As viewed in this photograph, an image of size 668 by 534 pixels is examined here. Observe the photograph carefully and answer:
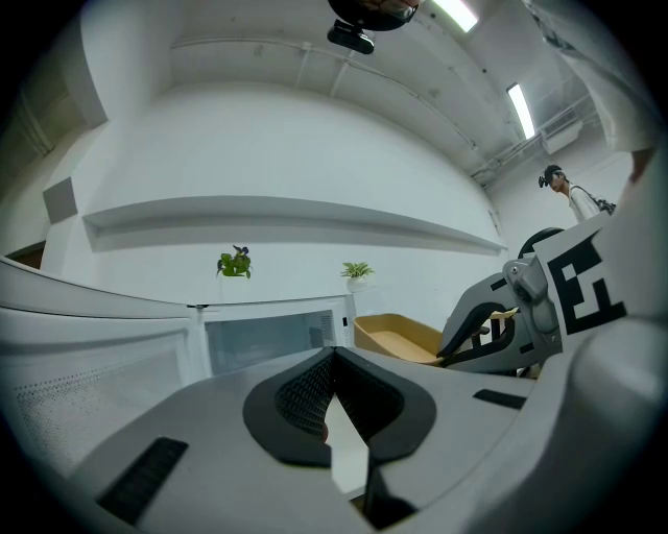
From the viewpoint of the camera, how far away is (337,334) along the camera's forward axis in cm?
37.1

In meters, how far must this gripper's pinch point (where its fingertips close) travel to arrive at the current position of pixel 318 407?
0.048

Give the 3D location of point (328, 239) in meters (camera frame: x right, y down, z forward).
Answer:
(-0.021, -0.163, 0.887)

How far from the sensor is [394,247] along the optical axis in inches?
42.11

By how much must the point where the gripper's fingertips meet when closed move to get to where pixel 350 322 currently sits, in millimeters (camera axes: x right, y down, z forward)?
(38, 87, 277)

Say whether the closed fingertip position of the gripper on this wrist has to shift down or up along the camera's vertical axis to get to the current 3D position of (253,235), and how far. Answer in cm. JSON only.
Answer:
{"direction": "up", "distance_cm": 21.8}

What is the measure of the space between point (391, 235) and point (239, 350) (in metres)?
1.117

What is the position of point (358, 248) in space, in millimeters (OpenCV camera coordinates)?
(162, -118, 950)

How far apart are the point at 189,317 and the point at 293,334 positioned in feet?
1.342

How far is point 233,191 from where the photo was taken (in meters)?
0.586

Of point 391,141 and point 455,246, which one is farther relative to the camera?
point 455,246

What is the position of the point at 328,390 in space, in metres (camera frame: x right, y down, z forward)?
(-0.003, 0.083, 0.091)

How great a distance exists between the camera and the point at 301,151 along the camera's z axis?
2.596 ft

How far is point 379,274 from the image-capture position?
3.147 ft

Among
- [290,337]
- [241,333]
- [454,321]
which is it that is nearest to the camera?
[454,321]

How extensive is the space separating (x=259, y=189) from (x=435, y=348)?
0.812 meters

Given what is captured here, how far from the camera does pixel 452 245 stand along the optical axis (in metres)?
1.442

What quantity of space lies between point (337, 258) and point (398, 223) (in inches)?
21.71

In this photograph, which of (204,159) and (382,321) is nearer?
(382,321)

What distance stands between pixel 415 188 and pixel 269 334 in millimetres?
1437

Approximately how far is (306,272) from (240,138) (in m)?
0.871

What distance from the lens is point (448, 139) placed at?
1.776 metres

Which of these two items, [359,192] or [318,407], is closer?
[318,407]

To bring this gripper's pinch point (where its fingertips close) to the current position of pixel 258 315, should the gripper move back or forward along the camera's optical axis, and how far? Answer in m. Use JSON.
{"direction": "forward", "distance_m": 0.184}

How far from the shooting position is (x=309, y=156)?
0.800 m

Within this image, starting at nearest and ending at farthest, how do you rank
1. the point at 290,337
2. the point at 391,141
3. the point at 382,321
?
the point at 382,321, the point at 290,337, the point at 391,141

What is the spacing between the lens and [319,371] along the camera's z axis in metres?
0.083
